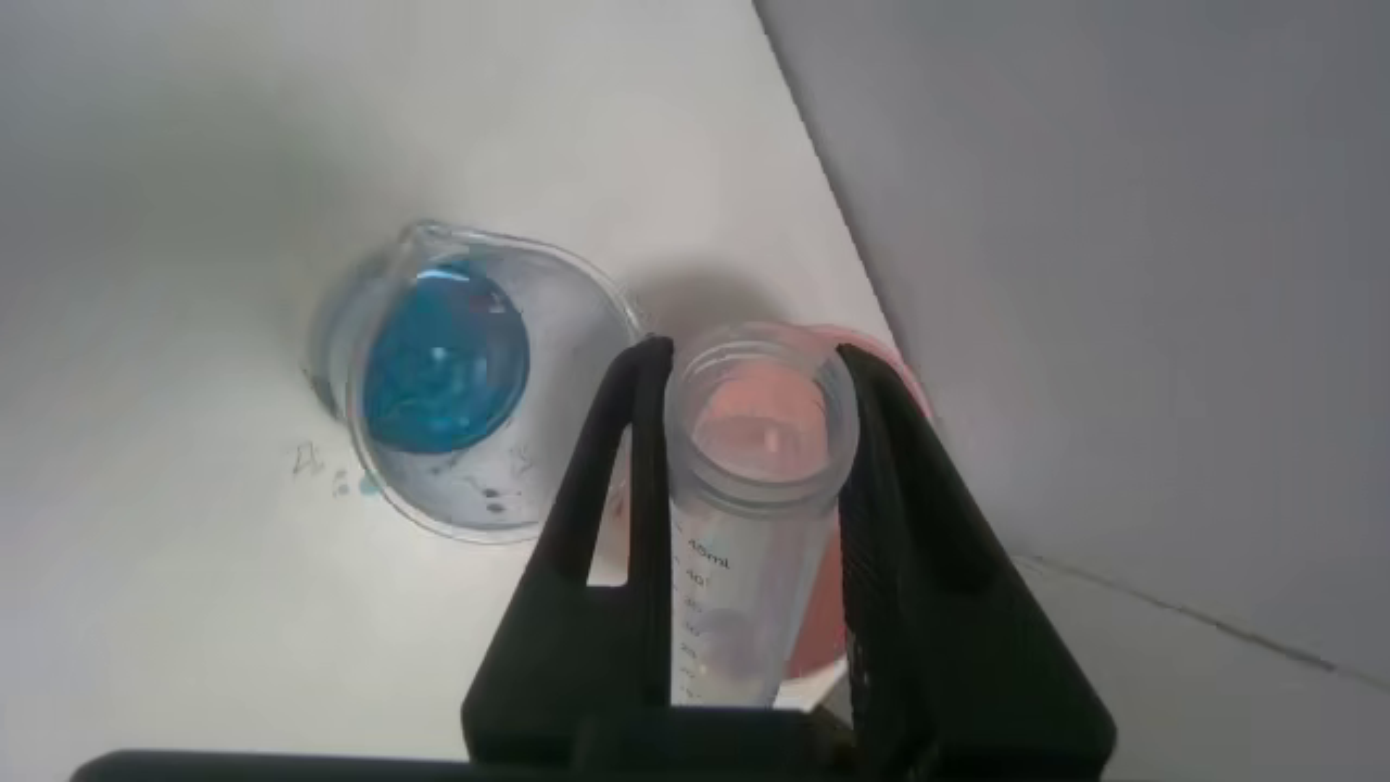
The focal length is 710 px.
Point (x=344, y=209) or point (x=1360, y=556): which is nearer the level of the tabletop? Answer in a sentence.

Of point (x=344, y=209) and point (x=1360, y=556), point (x=344, y=209) is lower.

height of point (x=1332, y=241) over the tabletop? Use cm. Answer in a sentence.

Measured up from the tabletop, point (x=1332, y=241) is at 19.6 centimeters.

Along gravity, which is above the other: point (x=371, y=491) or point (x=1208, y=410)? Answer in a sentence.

The one that's higher is point (x=1208, y=410).

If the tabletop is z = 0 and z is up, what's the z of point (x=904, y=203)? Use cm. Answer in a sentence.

Relative to the tabletop, the height of point (x=904, y=203) is 3.9 centimeters.

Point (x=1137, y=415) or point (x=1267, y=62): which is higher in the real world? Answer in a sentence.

The one that's higher is point (x=1267, y=62).

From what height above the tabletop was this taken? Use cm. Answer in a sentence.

The camera is 27.8 centimeters above the tabletop.

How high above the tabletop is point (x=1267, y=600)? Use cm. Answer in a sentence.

Relative to the tabletop, the height of point (x=1267, y=600) is 16.2 centimeters.

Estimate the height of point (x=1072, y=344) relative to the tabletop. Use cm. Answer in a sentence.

Measured up from the tabletop, point (x=1072, y=344) is at 10.3 centimeters.

